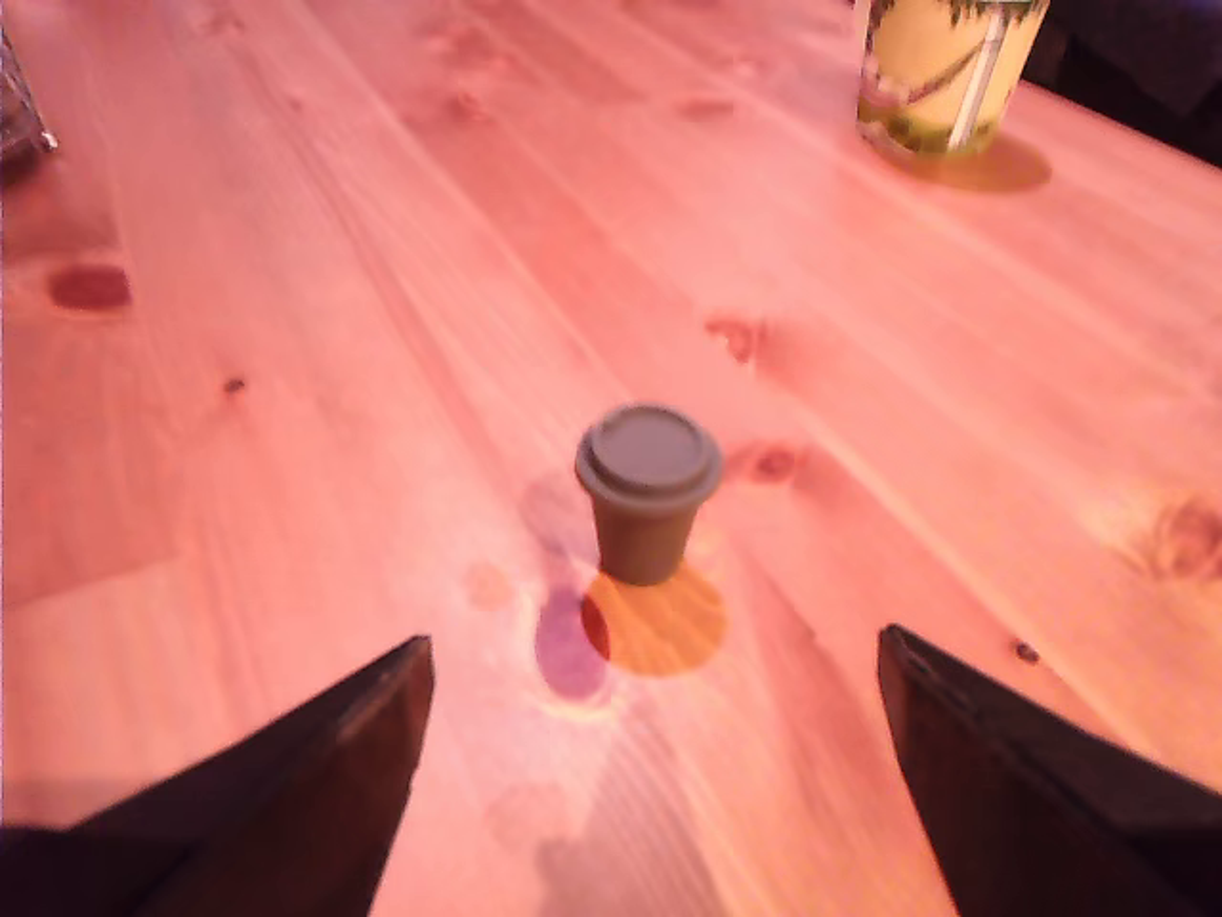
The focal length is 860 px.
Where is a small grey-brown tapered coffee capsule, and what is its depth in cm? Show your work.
Pixel: (650, 491)
Edge pixels: (574, 461), (693, 517)
Size in the image = √((693 - 574)² + (517 - 461)²) = 132 px
Physical size ≈ 3.2 cm
Depth = focal length × physical size / size in the image = 860 × 3.2 / 132 = 20.8 cm
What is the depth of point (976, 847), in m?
0.097
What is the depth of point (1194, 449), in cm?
28.1
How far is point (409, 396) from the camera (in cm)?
28.7
